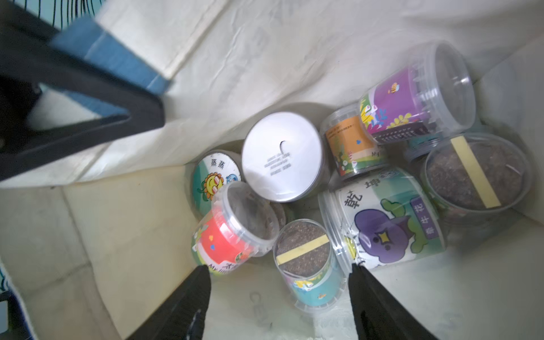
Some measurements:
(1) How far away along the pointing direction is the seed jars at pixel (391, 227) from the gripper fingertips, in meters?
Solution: 0.061
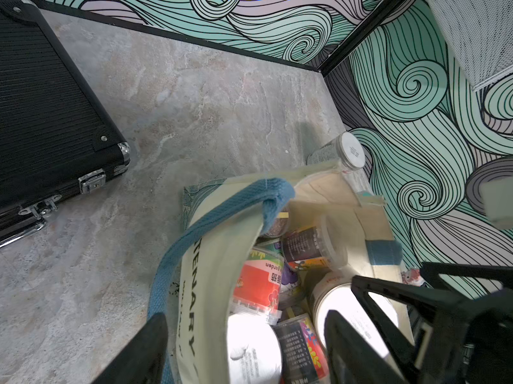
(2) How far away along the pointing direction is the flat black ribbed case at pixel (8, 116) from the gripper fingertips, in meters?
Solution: 0.160
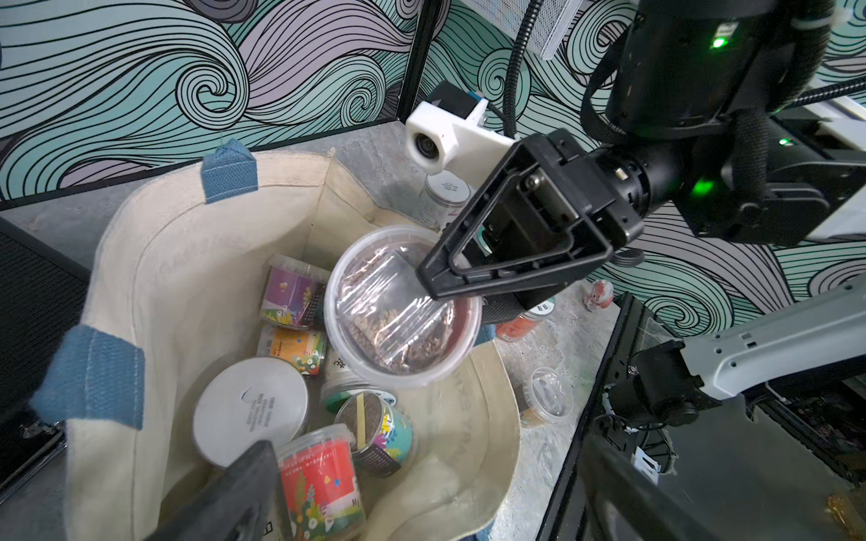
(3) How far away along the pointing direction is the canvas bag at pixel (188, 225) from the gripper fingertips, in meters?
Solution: 0.149
